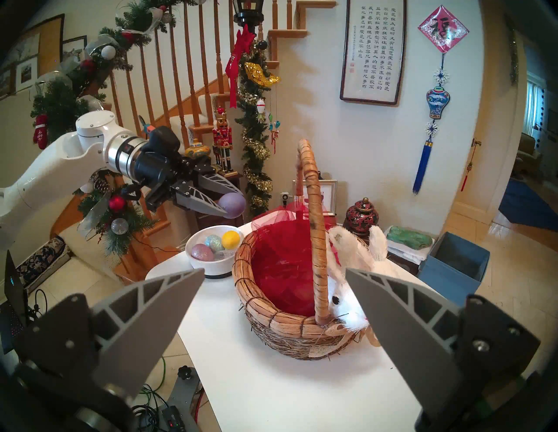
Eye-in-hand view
Input: Quick one: depth of the spot at pixel x=241, y=107?
Output: 122.3 cm.
Input: From the camera's point of view, is the spot at pixel x=94, y=222 or the shallow white bowl located at x=215, y=258 farther away?
Output: The spot at pixel x=94, y=222.
Input: farther from camera: the spot at pixel x=483, y=209 than the white plush bunny located at x=347, y=305?
Output: Yes.
